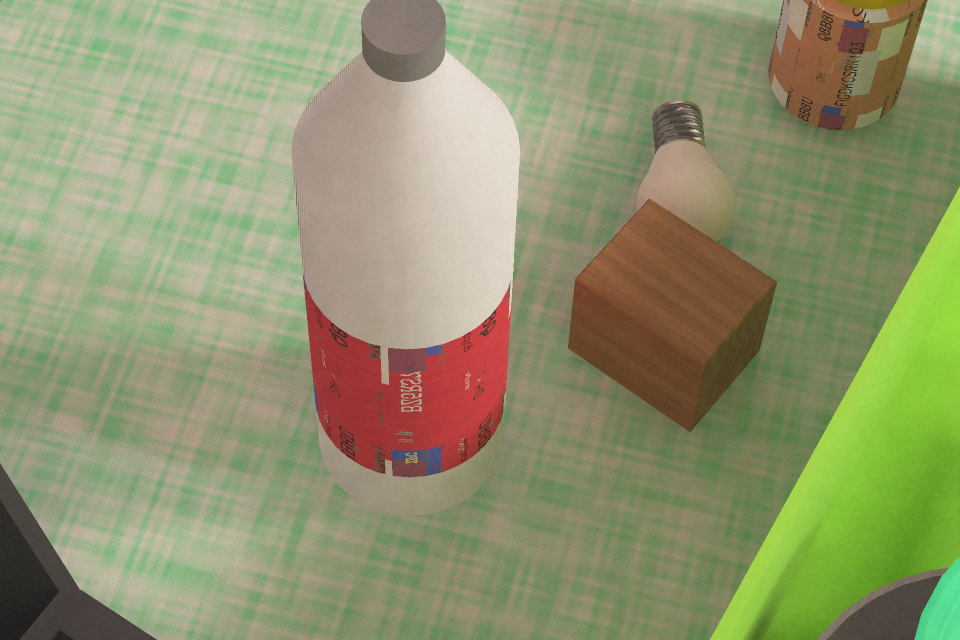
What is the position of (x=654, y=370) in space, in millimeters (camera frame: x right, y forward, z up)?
(82, 1020, -24)

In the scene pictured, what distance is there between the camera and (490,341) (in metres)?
0.91

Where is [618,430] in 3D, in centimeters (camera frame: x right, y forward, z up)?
(6.6, 104.1, -5.3)

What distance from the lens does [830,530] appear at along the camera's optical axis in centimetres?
101.1

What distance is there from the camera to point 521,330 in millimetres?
1068

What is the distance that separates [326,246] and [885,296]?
35.7 cm

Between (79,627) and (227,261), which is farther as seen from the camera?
(227,261)

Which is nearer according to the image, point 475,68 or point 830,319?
point 830,319

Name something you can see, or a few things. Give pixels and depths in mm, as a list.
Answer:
- block (669,314): 997 mm
- bottle (407,264): 828 mm

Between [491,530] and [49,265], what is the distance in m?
0.26

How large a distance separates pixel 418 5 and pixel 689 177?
31.2 cm

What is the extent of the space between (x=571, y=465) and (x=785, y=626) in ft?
0.41

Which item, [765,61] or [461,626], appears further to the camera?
[765,61]

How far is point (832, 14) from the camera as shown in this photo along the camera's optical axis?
3.456 feet

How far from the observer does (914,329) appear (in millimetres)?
969

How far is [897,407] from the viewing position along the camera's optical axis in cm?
104.5

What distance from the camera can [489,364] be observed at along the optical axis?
3.044 ft

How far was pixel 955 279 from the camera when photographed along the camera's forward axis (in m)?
1.08
